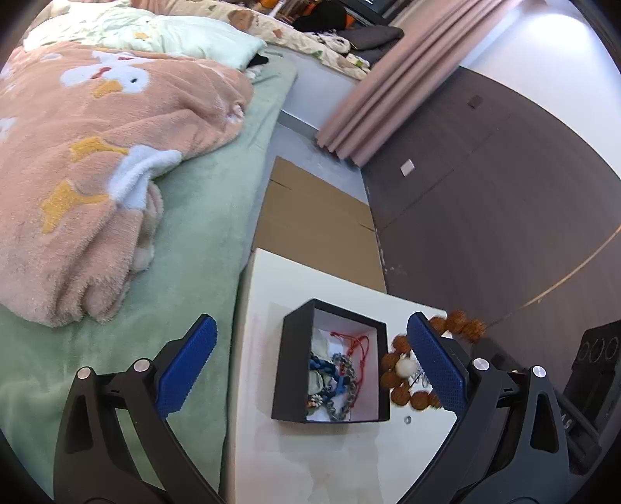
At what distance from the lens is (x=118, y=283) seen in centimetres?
15.4

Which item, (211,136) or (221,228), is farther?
(211,136)

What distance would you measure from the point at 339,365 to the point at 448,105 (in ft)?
5.229

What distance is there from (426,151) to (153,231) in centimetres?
142.8

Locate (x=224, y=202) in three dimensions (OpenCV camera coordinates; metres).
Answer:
(-0.118, -0.063, 0.310)

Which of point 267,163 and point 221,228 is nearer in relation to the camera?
point 221,228

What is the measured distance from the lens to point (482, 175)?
0.835 meters

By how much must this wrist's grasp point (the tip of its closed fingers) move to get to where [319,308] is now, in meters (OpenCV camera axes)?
(0.009, 0.025, 0.104)

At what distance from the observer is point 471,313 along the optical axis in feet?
2.338

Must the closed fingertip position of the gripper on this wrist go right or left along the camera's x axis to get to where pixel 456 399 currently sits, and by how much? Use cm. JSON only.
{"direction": "right", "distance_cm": 5.0}

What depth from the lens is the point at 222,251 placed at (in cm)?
27.0

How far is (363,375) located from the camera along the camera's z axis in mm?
248

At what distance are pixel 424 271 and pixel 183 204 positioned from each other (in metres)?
0.999

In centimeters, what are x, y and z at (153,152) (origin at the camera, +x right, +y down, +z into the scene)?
(-17.0, -10.4, 20.1)

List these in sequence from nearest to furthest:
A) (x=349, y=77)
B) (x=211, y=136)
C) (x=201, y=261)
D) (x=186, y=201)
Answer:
(x=201, y=261)
(x=186, y=201)
(x=211, y=136)
(x=349, y=77)

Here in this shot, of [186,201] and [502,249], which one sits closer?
[186,201]

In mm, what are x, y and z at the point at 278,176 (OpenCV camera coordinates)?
(-167, -372, 1188)

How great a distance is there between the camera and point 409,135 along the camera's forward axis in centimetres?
139.9

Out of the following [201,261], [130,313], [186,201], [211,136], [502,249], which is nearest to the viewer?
[130,313]

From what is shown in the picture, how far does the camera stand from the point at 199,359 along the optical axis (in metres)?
0.086

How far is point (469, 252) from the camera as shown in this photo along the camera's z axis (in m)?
0.814

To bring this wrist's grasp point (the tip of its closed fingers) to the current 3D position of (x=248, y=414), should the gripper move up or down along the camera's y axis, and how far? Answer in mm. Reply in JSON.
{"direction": "down", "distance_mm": 120}

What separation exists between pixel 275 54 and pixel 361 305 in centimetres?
146.4

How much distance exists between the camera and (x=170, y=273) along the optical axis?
0.705 feet

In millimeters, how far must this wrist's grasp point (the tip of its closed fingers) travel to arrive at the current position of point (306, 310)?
96

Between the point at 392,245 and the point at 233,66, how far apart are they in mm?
1107

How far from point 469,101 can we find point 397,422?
155.0cm
